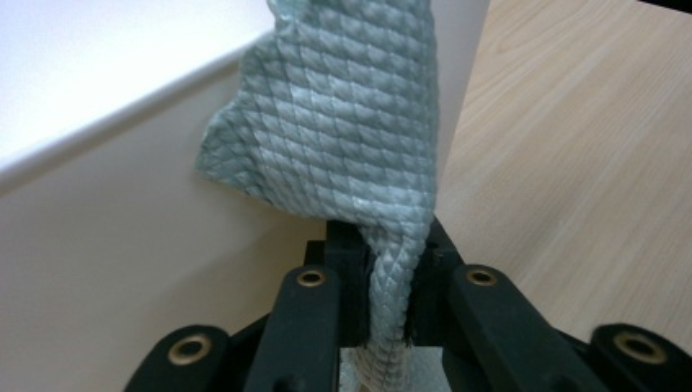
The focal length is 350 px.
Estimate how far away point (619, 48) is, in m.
0.272
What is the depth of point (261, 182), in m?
0.083
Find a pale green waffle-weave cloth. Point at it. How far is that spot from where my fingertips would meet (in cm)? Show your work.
Where the fingertips would meet: pixel (378, 216), depth ≈ 11.2 cm
Pale green waffle-weave cloth: pixel (341, 123), depth ≈ 7.2 cm
Forward = object depth - fingertip depth = 7.2 - 11.2 = -4.0 cm
Right of the fingertips ≈ -1.1 cm
Down from the fingertips ≈ -2.1 cm
Total distance = √(forward² + right² + down²) = √((-4.0)² + (-1.1)² + (-2.1)²) = 4.6 cm
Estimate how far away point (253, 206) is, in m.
0.092
